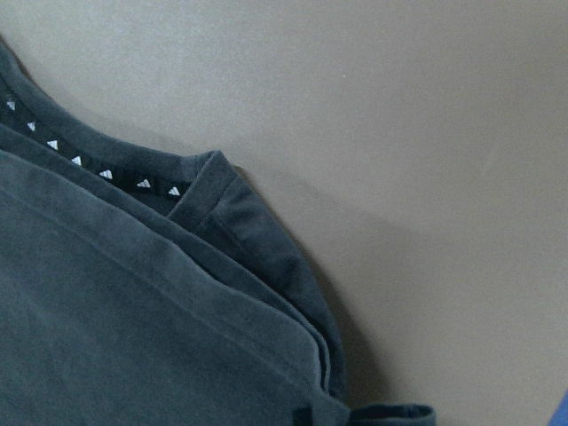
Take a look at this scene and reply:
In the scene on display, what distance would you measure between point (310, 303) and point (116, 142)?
5.12 inches

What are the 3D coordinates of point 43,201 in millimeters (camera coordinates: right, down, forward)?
(-126, -5, 213)

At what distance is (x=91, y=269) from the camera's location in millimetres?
204

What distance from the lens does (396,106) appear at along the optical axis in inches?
7.73

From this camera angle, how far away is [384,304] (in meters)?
0.194

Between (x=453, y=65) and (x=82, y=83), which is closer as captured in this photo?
(x=453, y=65)

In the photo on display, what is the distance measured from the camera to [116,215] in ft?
0.678

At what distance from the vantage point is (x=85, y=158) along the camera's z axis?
219mm

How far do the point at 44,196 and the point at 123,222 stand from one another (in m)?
0.046

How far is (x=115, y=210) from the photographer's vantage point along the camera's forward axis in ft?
0.679

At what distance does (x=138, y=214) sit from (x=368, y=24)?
0.486 feet

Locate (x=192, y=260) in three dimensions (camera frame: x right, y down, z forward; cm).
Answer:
(-4.5, 2.4, 19.8)

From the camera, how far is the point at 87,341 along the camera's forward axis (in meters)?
0.202

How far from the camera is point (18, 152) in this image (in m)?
0.222

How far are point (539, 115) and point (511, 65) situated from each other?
26 millimetres

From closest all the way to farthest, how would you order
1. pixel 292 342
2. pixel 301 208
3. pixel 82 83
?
pixel 292 342
pixel 301 208
pixel 82 83

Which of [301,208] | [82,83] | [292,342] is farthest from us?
[82,83]

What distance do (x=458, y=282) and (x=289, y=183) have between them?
0.092m

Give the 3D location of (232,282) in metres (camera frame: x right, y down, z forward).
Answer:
(-0.025, 0.034, 0.195)

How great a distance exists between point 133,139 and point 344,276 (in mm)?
133

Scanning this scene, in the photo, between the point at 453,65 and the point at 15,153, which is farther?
the point at 15,153

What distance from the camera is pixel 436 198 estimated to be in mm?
192

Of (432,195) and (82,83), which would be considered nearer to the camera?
(432,195)
